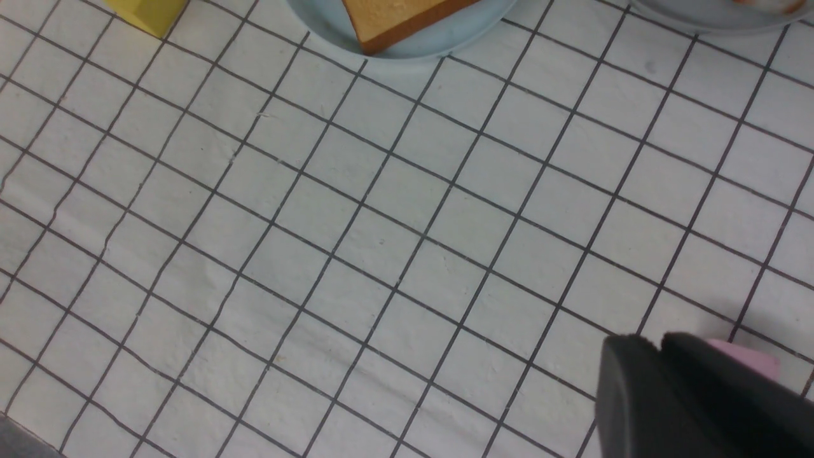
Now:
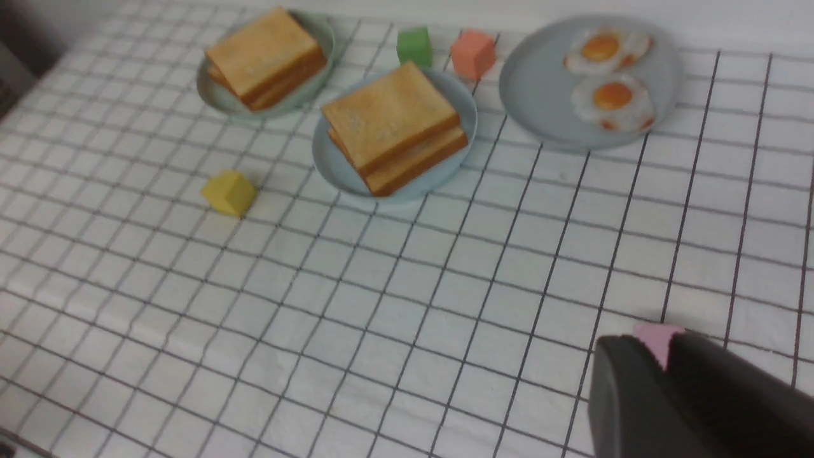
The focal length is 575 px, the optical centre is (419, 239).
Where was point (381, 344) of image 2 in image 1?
[352, 279]
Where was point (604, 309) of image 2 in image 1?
[665, 288]
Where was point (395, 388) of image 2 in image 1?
[364, 344]
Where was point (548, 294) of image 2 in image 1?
[592, 251]
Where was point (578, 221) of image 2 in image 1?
[658, 145]
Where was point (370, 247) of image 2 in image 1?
[349, 128]
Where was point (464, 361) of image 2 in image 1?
[461, 325]
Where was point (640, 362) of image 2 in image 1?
on the gripper
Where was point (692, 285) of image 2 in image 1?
[793, 278]
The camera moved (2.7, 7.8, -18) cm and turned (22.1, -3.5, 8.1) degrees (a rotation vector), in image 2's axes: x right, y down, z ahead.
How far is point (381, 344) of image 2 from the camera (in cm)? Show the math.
Match in image 1: (352, 279)
Lens distortion: small
Without the rotation = (352, 279) rotated by (-22.1, 3.5, -8.1) degrees = (406, 527)
Disparity in y = 527 - 344 = 183 px
Pixels from centre = 527 - 239 = 288 px
Depth = (focal length * move down - pixels from centre * move ahead) / disparity = (575 * 7.8 - 288 * (-18)) / 183 = (4485 - (-5184)) / 183 = 9669 / 183 = 52.8 cm
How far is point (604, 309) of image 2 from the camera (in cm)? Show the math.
Match in image 1: (665, 288)
Lens distortion: small
Without the rotation = (665, 288) rotated by (-22.1, 3.5, -8.1) degrees = (759, 491)
Disparity in y = 491 - 309 = 182 px
Pixels from centre = 491 - 239 = 252 px
Depth = (focal length * move down - pixels from centre * move ahead) / disparity = (575 * 7.8 - 252 * (-18)) / 182 = (4485 - (-4536)) / 182 = 9021 / 182 = 49.6 cm
